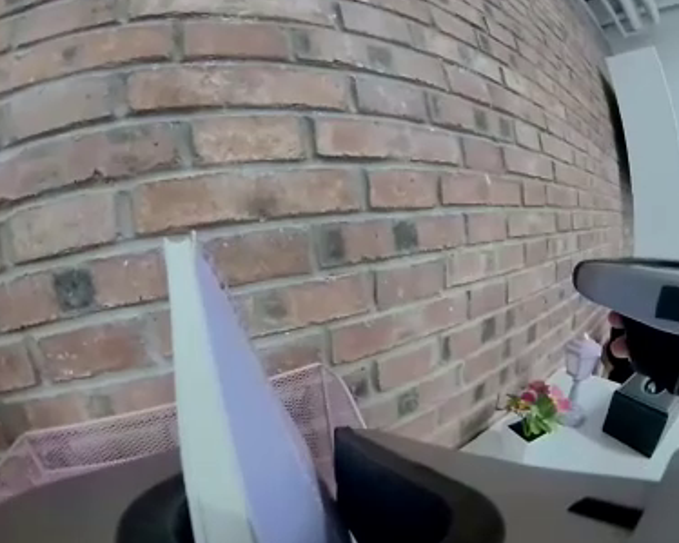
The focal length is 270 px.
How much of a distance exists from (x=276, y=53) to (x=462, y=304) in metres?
0.41

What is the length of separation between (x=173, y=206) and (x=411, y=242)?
0.27m

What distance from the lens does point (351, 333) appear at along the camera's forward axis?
1.034 ft

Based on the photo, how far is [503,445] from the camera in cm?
41.7

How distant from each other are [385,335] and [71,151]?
0.39 meters

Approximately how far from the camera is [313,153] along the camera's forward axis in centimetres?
27.8

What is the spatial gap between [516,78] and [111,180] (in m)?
0.72

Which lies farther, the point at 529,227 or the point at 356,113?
the point at 529,227

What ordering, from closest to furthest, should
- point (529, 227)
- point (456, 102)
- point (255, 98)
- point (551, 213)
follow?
point (255, 98), point (456, 102), point (529, 227), point (551, 213)

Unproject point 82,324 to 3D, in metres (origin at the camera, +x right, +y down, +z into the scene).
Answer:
(-0.229, 0.044, 0.180)

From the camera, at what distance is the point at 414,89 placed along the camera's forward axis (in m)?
0.34

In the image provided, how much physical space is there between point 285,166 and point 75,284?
229 millimetres

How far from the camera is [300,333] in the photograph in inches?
11.19

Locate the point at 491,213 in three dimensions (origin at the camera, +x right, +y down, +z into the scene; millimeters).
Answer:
(250, -97, 431)

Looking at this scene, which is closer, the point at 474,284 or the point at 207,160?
the point at 207,160

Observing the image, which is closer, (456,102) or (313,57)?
(313,57)

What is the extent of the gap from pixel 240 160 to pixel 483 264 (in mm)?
387

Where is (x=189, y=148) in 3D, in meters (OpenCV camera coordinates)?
(-0.134, -0.117, 0.219)

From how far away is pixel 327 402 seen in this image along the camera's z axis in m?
0.29

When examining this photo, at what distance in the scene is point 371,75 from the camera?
0.31 m

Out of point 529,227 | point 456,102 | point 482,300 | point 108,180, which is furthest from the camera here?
point 529,227

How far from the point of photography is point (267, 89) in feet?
0.82

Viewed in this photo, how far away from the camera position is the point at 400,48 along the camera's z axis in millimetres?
328
